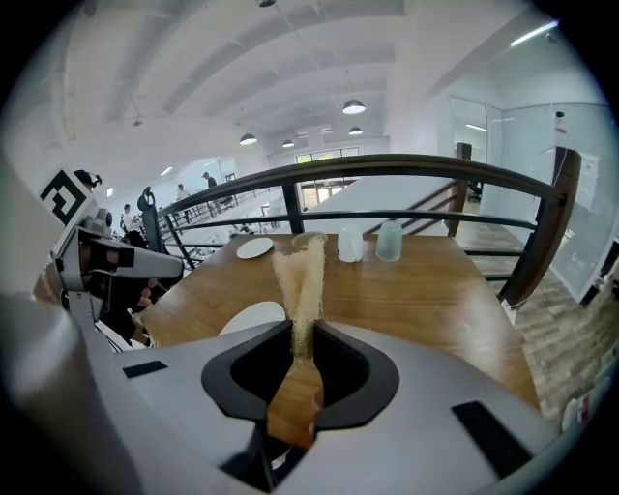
Q: Does the surface at (x=434, y=248) or the surface at (x=211, y=174) sit farther from the camera?
A: The surface at (x=211, y=174) is further away.
Q: the depth at the surface at (x=402, y=140)?
A: It's 278.6 cm away.
Q: Need the closer of the surface at (x=404, y=325) and the sponge at pixel (x=302, y=276) to the camera.
A: Closer: the sponge at pixel (x=302, y=276)
Q: Does the surface at (x=346, y=341) appear deeper in the image than the surface at (x=368, y=313)?
A: no
